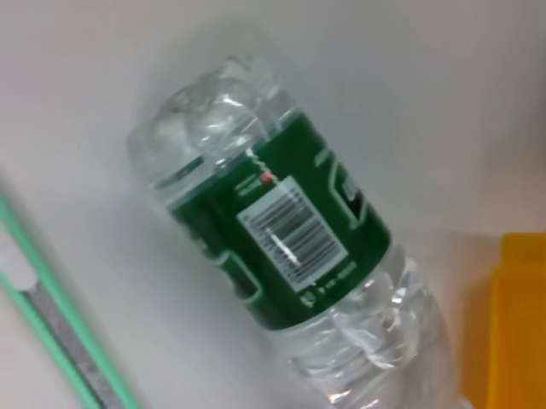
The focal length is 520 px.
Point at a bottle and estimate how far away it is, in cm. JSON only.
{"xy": [234, 158], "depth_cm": 16.4}
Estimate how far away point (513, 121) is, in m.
0.261
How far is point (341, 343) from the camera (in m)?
0.181
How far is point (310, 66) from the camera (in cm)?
22.6
